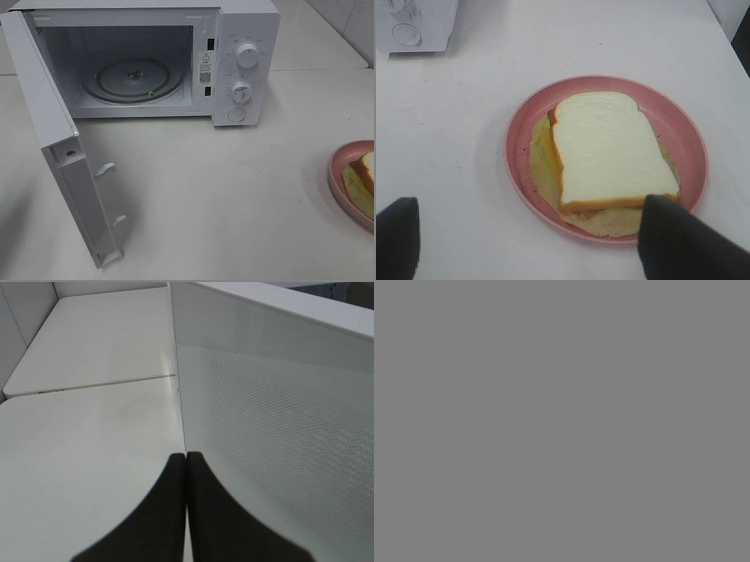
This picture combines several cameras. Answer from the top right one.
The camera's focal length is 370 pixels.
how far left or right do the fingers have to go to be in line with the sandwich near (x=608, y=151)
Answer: right by 8.1 centimeters
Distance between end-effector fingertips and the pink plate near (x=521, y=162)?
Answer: about 29.1 centimeters
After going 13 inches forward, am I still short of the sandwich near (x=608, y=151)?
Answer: no
